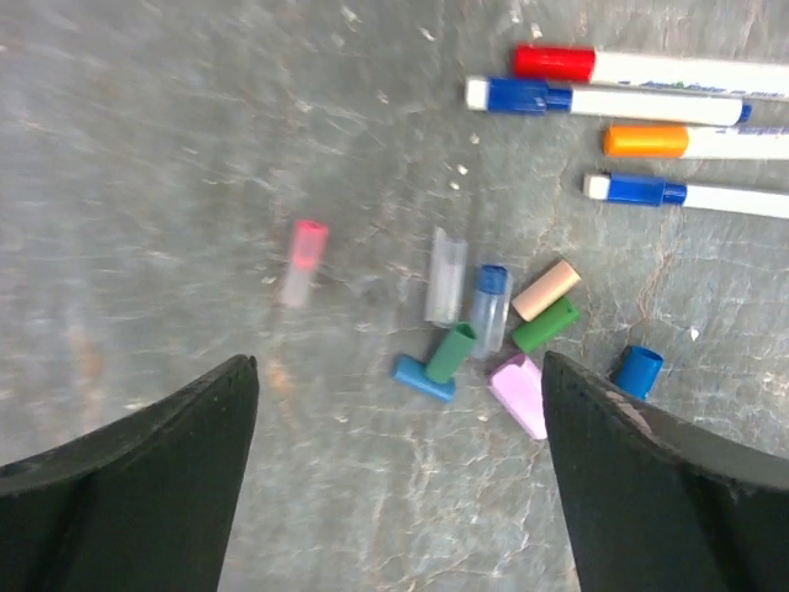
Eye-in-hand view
Checking alignment with the pink cap near (514, 381): does the arm go left or right?
Right for the pink cap near (514, 381).
In the direction the gripper is pointing, how far off is the pink cap near (514, 381)? [centimeters]
Still 4.3 cm.
Could you estimate how far the blue cap near (409, 369) is from the camera? [centimeters]
It's about 25.4 cm away.
Could you estimate how far the red pen cap near (551, 62) is from the fingertips of the gripper? [centimeters]
roughly 13.7 cm
Give the horizontal offset in the image from the fingertips to the blue cap near (409, 369). [centimeters]
Roughly 0.4 cm to the right.
